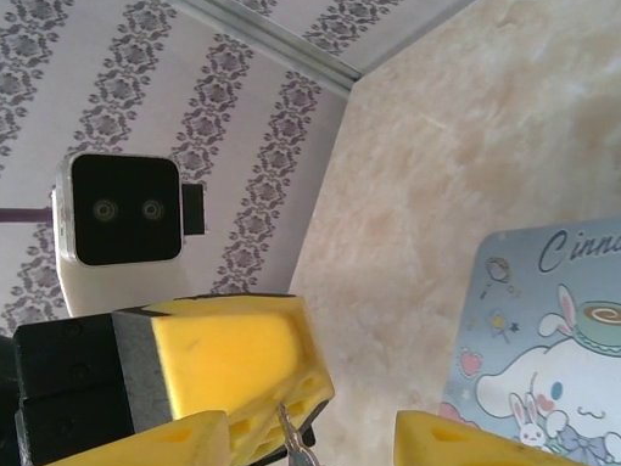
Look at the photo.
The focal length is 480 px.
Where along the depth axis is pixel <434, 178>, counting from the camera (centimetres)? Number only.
50.3
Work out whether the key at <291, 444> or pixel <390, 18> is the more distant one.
pixel <390, 18>
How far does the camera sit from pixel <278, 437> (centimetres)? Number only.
14.2
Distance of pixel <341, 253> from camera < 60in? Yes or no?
yes
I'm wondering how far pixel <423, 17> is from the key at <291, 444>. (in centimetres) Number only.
67.4
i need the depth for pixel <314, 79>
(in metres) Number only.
0.860
